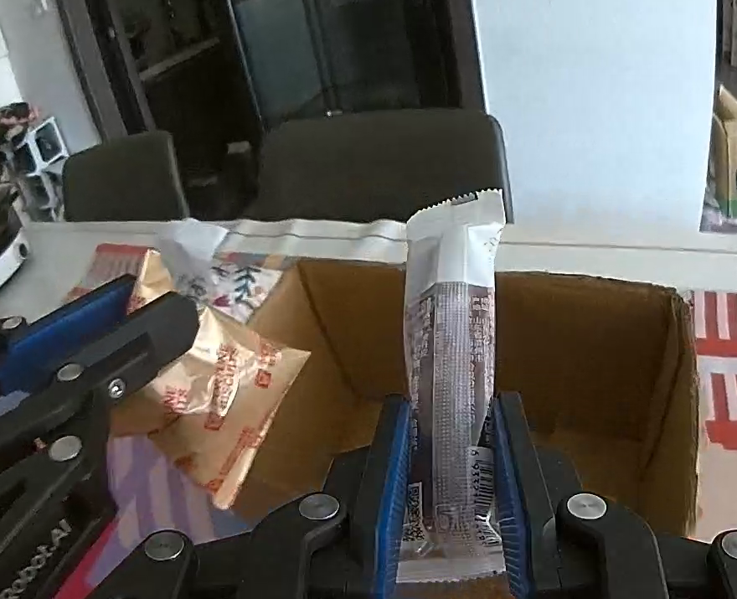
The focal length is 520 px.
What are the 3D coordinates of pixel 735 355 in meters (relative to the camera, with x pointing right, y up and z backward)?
(0.299, -0.052, -0.347)

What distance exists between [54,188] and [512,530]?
2.323 m

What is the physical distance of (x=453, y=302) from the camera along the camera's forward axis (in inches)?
4.83

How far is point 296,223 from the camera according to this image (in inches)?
26.84

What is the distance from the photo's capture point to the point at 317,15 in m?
1.344

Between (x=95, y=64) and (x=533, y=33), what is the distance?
1640mm

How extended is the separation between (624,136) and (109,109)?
187.2 cm

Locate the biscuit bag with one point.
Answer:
(225,388)

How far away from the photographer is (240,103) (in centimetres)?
163.1

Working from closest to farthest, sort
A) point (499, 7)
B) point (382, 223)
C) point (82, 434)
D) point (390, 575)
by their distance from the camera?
point (390, 575), point (82, 434), point (382, 223), point (499, 7)

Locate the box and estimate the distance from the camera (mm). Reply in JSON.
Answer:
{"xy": [594, 363], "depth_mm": 275}

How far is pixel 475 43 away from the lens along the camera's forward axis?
1130mm

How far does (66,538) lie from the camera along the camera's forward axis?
0.074m

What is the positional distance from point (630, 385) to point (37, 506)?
29.4 centimetres

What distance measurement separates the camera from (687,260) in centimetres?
45.2

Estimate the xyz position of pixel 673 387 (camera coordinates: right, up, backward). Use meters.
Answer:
(0.151, -0.047, -0.224)

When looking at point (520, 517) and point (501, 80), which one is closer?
point (520, 517)

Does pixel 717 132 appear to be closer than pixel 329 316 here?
No

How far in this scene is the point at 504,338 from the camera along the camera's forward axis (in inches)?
11.47
